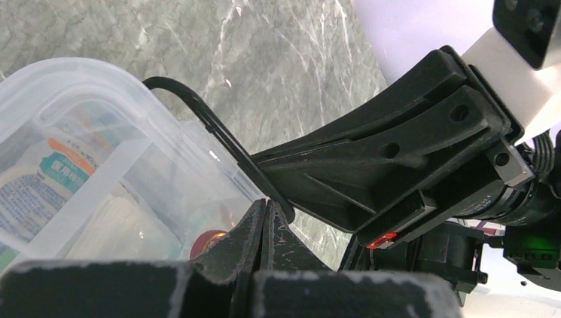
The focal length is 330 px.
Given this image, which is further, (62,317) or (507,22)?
(507,22)

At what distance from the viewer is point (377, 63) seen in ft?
1.723

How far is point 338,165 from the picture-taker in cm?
16.1

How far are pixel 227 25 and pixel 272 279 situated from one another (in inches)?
12.31

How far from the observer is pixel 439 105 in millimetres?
146

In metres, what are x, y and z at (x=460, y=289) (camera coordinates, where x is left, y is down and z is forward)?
(-0.210, 0.153, 0.372)

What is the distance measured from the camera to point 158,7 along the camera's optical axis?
10.24 inches

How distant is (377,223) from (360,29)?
1.266 feet

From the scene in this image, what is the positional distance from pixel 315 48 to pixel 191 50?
7.05 inches

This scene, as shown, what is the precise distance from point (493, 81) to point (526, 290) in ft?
1.028

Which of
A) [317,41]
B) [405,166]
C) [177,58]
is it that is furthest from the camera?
[317,41]

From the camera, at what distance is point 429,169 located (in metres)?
0.155

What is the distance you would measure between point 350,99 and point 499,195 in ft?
1.003

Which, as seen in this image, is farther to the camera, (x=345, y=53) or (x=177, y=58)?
(x=345, y=53)

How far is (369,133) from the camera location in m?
0.164

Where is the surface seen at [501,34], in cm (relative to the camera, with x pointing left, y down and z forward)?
(-10.1, -5.7, 14.9)

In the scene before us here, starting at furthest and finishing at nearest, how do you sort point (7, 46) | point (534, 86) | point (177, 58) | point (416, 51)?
point (416, 51), point (177, 58), point (7, 46), point (534, 86)

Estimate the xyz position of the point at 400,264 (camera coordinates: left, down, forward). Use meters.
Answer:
(-0.163, 0.142, 0.434)

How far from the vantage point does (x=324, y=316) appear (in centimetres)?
3.0

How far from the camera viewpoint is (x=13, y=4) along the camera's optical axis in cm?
19.4

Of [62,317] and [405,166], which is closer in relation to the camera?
[62,317]

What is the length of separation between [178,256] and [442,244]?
316 mm

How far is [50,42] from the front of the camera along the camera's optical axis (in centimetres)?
20.6
